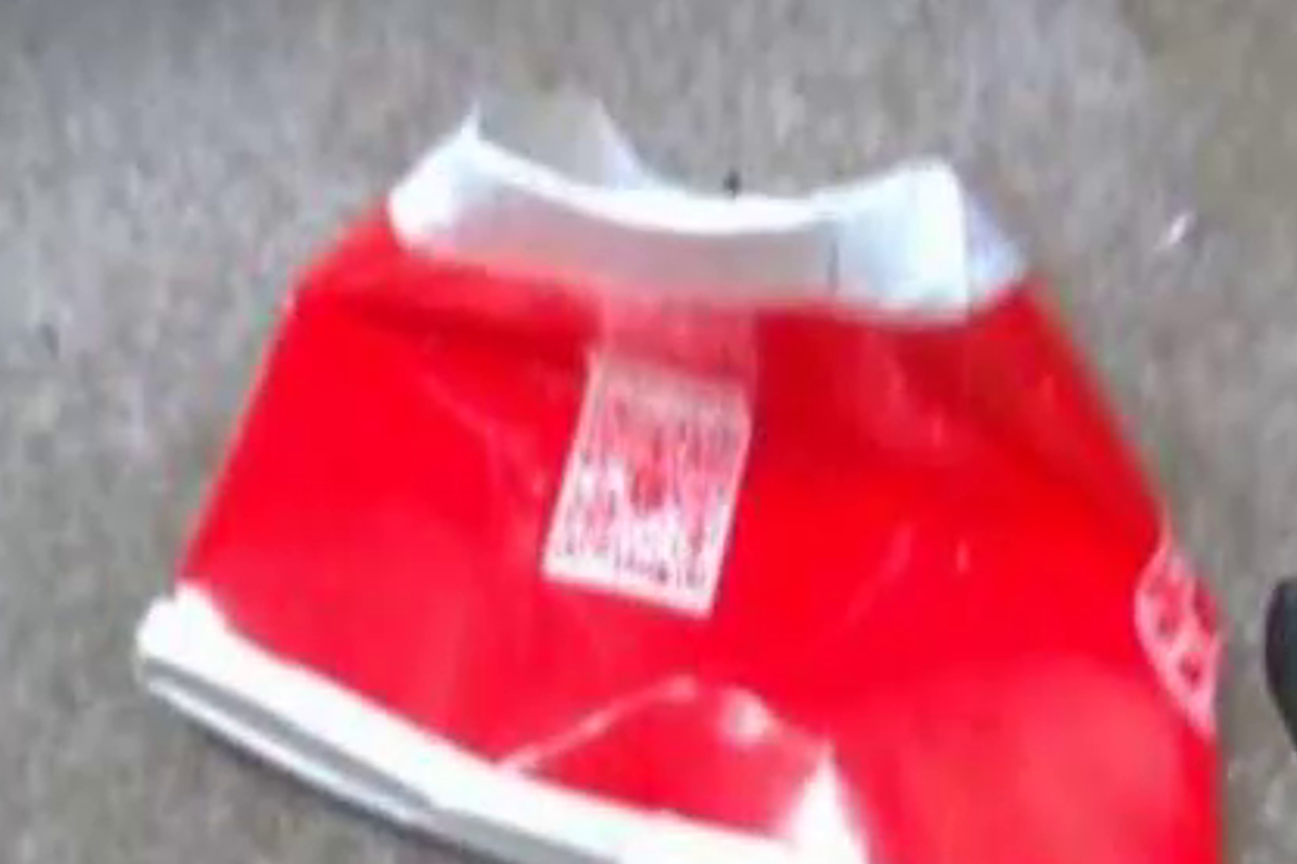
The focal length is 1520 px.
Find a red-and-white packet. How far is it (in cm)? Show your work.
Position in the image: (675, 547)
Endpoints: (255, 388), (1217, 655)
Span in pixels = sqrt((1217 - 255)^2 + (655 - 388)^2) = 998 px
Actual span: about 15.1 cm
Distance from the camera = focal length * actual span / span in pixels = 1520 * 15.1 / 998 = 23.0 cm
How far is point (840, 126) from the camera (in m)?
0.288
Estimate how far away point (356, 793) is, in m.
0.239
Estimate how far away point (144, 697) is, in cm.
26.6
